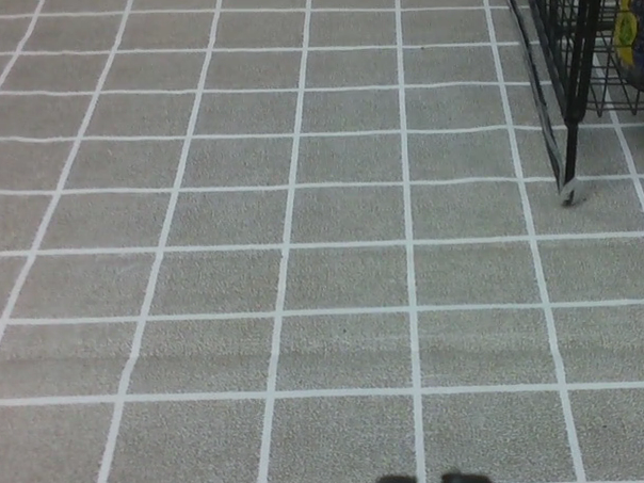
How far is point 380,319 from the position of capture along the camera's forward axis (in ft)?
1.09

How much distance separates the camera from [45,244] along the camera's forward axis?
37.6cm

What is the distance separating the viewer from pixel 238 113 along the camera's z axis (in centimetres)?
44.2

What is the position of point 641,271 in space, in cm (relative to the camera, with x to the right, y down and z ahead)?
(11.6, 1.1, 34.2)

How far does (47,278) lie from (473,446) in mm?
169

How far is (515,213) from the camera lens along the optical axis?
1.223 ft

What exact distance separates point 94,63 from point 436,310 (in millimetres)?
239

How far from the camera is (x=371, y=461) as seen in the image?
0.28 meters

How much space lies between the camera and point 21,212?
15.45 inches

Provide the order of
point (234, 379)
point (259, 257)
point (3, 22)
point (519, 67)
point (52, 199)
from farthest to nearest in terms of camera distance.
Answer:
point (3, 22)
point (519, 67)
point (52, 199)
point (259, 257)
point (234, 379)

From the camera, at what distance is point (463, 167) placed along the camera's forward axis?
399 millimetres

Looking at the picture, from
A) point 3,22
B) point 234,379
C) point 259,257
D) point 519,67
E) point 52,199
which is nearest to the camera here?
point 234,379

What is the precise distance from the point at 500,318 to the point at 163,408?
0.382 feet

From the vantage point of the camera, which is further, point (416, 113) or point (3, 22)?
point (3, 22)

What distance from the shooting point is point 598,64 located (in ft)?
1.46

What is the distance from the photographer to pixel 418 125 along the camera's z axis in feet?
1.40

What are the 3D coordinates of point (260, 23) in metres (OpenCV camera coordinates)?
(-0.031, -0.111, 0.509)

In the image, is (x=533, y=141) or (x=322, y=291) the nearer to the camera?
(x=322, y=291)

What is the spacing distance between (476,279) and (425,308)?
0.02 meters

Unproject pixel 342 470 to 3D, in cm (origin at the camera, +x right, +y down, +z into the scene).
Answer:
(0.6, 6.8, 28.1)

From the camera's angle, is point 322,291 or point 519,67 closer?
point 322,291

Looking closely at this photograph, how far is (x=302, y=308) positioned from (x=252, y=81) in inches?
6.33

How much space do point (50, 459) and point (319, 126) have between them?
19.6 cm
